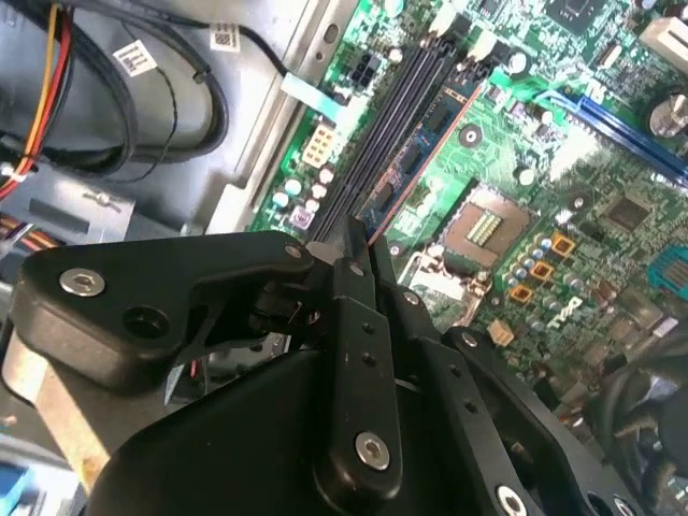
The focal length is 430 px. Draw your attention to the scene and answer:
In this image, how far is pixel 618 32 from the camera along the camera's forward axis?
0.20 m

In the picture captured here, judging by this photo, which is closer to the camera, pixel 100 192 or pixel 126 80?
pixel 100 192

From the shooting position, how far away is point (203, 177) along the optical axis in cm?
24.4

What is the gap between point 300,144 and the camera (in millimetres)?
221

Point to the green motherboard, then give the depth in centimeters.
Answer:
[559,216], 24.1 centimeters

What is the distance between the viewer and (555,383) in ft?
0.93

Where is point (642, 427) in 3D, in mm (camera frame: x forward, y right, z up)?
(210, 150, -85)

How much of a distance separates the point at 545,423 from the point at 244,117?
0.660 feet

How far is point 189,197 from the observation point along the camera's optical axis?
0.25 meters

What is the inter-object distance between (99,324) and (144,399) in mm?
14

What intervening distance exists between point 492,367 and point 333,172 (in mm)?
140

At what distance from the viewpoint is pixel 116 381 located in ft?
0.21

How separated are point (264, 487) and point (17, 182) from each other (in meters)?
0.19

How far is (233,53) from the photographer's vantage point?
0.700 feet

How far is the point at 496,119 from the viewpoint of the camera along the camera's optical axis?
0.22m

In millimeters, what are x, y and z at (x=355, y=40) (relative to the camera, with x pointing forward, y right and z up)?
(198, 6, 102)

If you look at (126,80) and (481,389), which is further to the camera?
(126,80)
